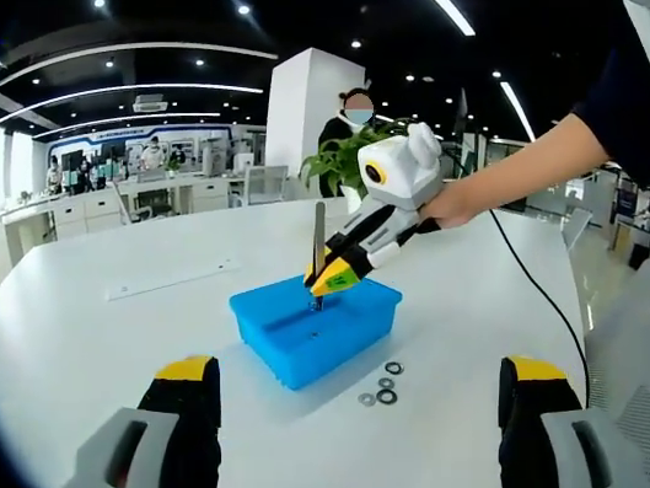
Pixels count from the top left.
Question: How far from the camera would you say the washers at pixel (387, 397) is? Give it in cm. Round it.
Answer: Approximately 20 cm.

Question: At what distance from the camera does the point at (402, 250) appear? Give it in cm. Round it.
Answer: Approximately 60 cm.

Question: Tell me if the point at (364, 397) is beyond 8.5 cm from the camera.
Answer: Yes.

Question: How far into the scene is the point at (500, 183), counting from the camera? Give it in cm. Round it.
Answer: Approximately 23 cm.

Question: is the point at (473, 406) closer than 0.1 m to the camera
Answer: No.

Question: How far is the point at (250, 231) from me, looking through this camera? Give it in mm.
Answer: Approximately 721 mm.

